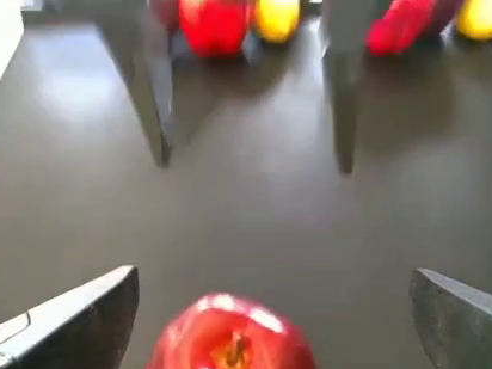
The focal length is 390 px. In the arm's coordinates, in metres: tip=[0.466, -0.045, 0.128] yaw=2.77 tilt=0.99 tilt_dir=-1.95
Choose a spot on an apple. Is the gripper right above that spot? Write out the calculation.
Apple: at (231, 360)
Where the gripper would land: (266, 347)
Offset right in the image ≈ -0.014 m
Offset up in the image ≈ -0.005 m
Image right, in the arm's axes = (cos(yaw), sin(yaw)) = (cos(2.77), sin(2.77)) = (-0.932, 0.363)
Image up, in the arm's axes = (-sin(yaw), cos(yaw)) = (-0.363, -0.932)
Move = offset right × image right + offset up × image up = -0.014 × (-0.932, 0.363) + (-0.005) × (-0.363, -0.932) = (0.015, 0.000) m
Target = tip + move = (0.466, -0.045) + (0.015, 0.000) = (0.481, -0.045) m
Length of the move = √(0.015² + 0.000²) = 0.015 m
Lined up (within 0.02 m)? 0.015 < 0.02, so yes
